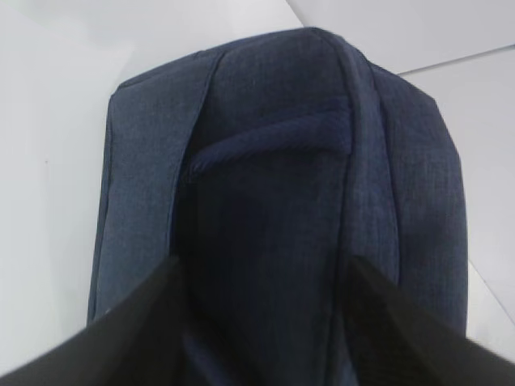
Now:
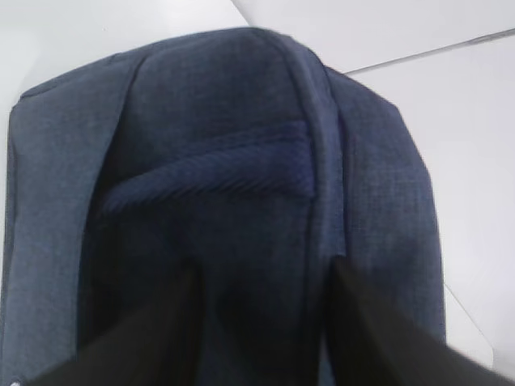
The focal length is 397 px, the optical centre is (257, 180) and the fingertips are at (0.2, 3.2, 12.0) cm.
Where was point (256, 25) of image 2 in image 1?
[311, 26]
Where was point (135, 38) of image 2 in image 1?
[206, 39]
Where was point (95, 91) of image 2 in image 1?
[185, 80]
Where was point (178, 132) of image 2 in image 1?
[250, 109]
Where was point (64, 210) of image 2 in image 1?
[158, 171]
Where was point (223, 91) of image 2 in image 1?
[287, 77]
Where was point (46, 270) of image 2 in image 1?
[142, 218]
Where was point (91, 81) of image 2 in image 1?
[180, 72]
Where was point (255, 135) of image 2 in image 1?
[309, 107]
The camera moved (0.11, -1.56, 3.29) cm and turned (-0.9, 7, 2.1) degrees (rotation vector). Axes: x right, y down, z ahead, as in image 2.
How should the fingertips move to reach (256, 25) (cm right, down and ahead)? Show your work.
Same point in image 1: (311, 26)
Lens distortion: small
With the camera's turn undone = (311, 26) rotated by (0.9, -7, -2.1) degrees = (257, 19)
Parallax in y = 19 − 25 = -6 px, too small to triangulate
Estimated depth ≈ 33.5 cm
Right of the camera = (x − centre x) × depth / focal length = (256 − 257) × 33.5 / 397 = -0.1 cm
Down from the camera = (y − centre y) × depth / focal length = (25 − 180) × 33.5 / 397 = -13.1 cm
From the fingertips = (right, down, depth) − fingertips = (-0.1, -13.1, 33.5) − (0.2, 3.2, 12.0) = (-0.3, -16.3, 21.5) cm
Between the fingers? no
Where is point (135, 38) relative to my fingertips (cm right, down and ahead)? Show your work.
Same point in image 1: (206, 39)
Lens distortion: small
With the camera's turn undone = (206, 39) rotated by (0.9, -7, -2.1) degrees = (150, 31)
Parallax in x = 150 − 135 = 15 px
Pixels from centre = 150 − 257 = -107 px
Depth = (focal length × move right − pixels from centre × move ahead) / parallax = (397 × 0.11 − (-107) × 3.29) / 15 = (43.67 − (-352.03)) / 15 = 395.7 / 15 = 26.4 cm
Right of the camera = (x − centre x) × depth / focal length = (135 − 257) × 26.4 / 397 = -8.1 cm
Down from the camera = (y − centre y) × depth / focal length = (38 − 180) × 26.4 / 397 = -9.4 cm
From the fingertips = (right, down, depth) − fingertips = (-8.1, -9.4, 26.4) − (0.2, 3.2, 12.0) = (-8.3, -12.6, 14.4) cm
Between the fingers? no
